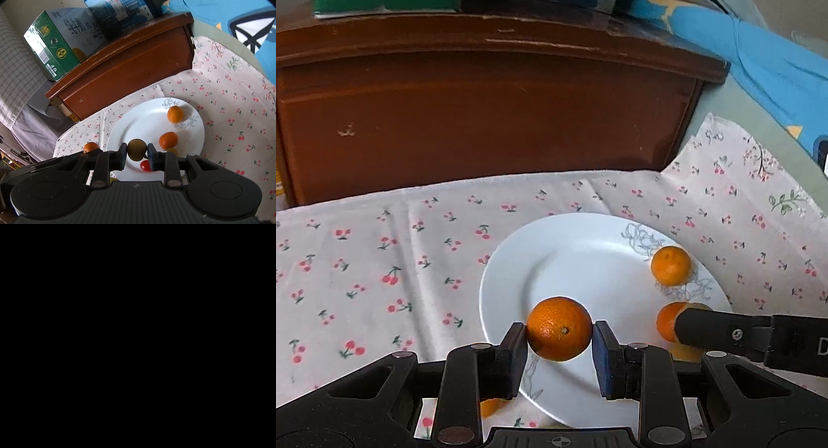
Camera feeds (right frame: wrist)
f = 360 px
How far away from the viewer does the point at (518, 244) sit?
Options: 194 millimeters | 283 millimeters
283 millimeters
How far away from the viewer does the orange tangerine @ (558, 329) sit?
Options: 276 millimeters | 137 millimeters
137 millimeters
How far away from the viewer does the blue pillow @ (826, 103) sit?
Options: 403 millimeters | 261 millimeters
261 millimeters
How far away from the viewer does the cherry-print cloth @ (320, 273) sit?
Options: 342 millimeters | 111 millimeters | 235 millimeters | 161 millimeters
235 millimeters
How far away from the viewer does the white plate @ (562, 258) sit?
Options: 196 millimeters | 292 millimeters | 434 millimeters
292 millimeters
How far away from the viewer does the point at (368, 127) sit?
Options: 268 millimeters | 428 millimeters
268 millimeters
